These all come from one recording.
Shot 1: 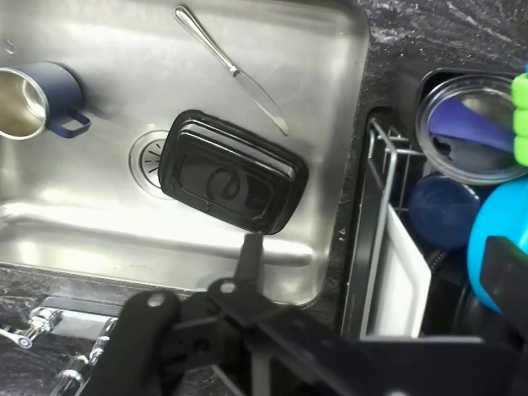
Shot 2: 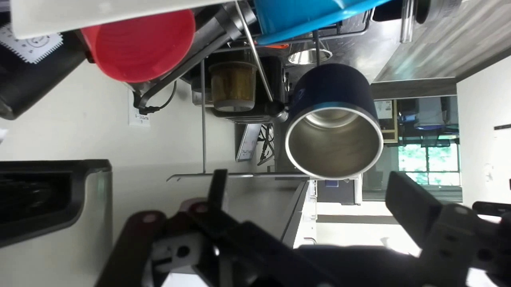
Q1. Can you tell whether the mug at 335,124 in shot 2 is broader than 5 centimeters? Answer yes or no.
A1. yes

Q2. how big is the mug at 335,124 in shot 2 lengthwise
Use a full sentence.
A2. The real-world length of the mug at 335,124 in shot 2 comes to approximately 12.1 centimeters.

